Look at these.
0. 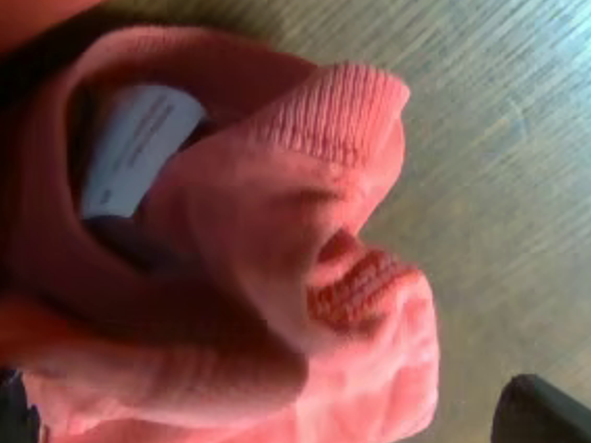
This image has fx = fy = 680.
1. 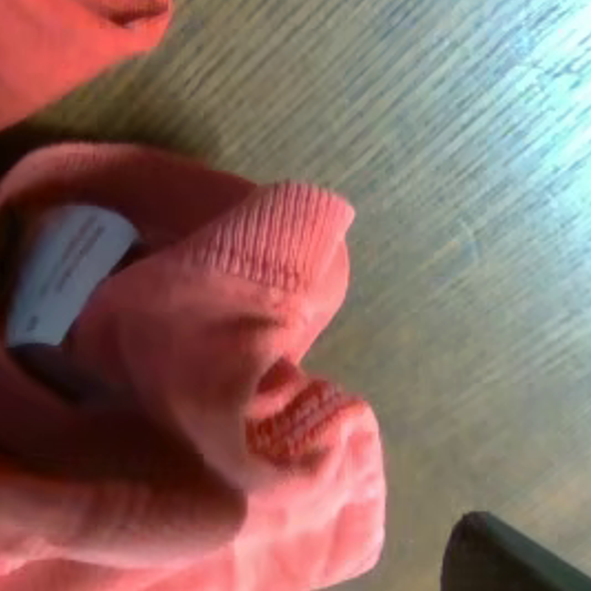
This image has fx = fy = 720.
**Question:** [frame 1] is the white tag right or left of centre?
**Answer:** left

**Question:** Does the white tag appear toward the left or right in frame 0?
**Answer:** left

